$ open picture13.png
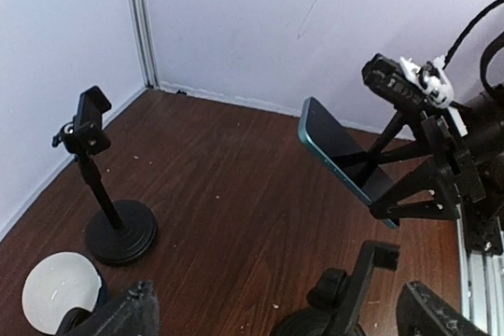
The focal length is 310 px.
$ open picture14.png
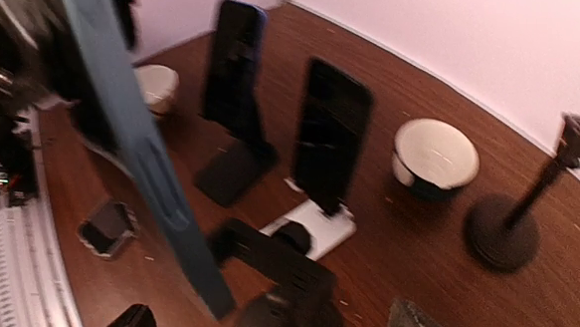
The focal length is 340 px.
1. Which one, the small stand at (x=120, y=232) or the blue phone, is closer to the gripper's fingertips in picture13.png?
the blue phone
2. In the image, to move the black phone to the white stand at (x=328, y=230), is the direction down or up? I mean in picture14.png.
down
